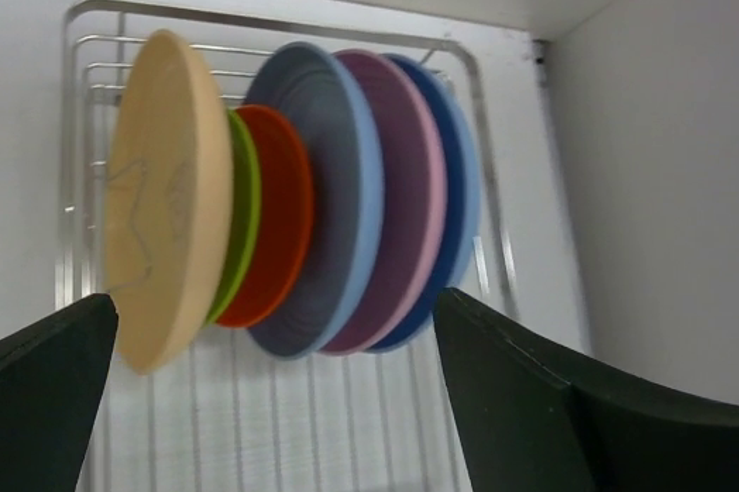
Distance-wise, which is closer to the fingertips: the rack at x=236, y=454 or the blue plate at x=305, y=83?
the blue plate
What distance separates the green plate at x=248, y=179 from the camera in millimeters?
about 326mm
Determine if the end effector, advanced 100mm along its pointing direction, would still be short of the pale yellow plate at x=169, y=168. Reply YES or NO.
YES
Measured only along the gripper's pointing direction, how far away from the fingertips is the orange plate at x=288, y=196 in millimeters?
about 157mm
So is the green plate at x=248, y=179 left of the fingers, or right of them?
left
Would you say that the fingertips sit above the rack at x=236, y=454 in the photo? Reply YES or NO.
YES
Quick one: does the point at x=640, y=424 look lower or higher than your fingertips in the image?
lower
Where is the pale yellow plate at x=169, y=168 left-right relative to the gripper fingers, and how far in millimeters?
left 63mm
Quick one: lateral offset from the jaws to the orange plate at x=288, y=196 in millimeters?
right 3mm
